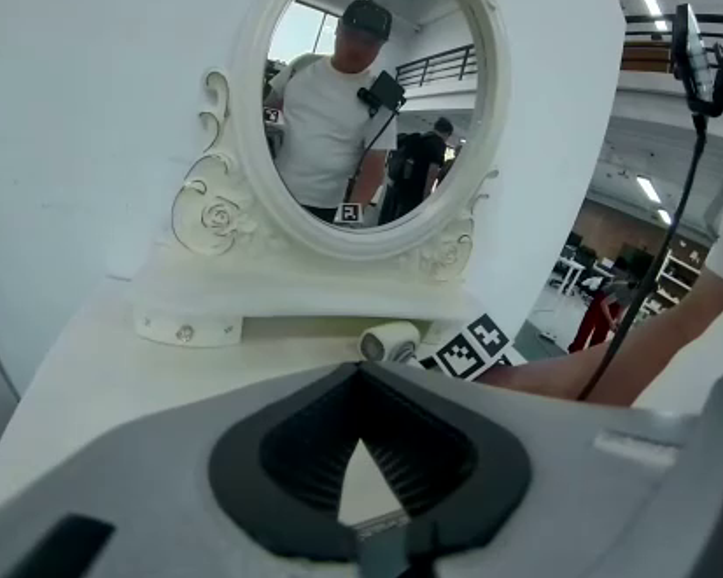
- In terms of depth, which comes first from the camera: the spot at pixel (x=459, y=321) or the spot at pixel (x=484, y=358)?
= spot at pixel (x=484, y=358)
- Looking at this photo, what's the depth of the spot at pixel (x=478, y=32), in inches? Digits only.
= 14.5
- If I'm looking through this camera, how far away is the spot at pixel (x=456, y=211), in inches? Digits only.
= 22.3
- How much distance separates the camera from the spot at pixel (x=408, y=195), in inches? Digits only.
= 21.4
